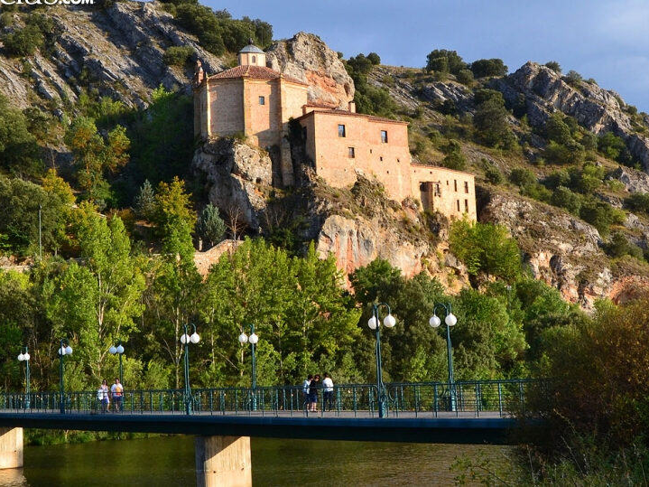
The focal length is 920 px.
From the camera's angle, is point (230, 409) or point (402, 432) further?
point (230, 409)

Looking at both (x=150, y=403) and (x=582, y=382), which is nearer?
(x=582, y=382)

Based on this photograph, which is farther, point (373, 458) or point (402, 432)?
point (373, 458)

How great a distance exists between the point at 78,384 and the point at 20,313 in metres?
10.8

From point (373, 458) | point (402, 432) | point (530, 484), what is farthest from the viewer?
point (373, 458)

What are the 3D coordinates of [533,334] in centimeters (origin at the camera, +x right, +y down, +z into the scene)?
(1635, 715, 7242)

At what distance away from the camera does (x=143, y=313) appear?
193ft

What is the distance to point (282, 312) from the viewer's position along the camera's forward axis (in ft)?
182

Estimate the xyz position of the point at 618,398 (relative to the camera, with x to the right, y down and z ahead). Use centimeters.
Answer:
(582, 305, 1828)

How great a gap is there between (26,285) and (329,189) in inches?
1090

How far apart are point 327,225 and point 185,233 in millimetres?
13385

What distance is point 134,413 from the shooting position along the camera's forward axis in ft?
110

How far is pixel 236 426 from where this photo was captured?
2782 centimetres

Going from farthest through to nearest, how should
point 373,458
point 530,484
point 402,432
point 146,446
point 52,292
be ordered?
1. point 52,292
2. point 146,446
3. point 373,458
4. point 402,432
5. point 530,484

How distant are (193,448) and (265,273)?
47.6 ft

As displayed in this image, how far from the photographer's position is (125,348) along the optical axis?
56284 millimetres

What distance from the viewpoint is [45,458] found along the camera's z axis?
44270 mm

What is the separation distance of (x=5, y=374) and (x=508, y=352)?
34.0m

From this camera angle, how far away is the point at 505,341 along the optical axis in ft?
219

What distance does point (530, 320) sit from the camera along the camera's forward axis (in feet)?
252

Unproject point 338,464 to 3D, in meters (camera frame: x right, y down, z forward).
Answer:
(0.59, 9.12, 37.98)

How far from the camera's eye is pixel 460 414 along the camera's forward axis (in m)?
24.4

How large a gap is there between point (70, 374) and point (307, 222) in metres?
29.7
